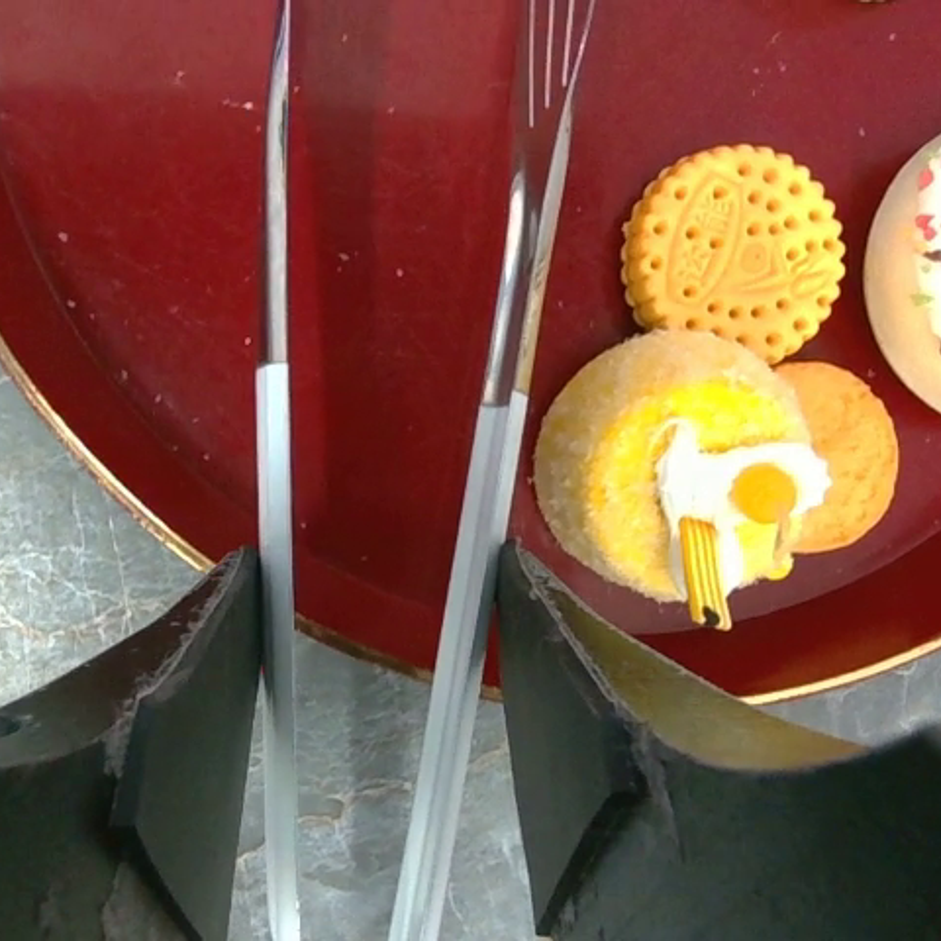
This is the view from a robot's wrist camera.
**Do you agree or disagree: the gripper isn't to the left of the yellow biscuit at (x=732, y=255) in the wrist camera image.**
disagree

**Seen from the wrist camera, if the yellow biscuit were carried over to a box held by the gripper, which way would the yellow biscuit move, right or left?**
left

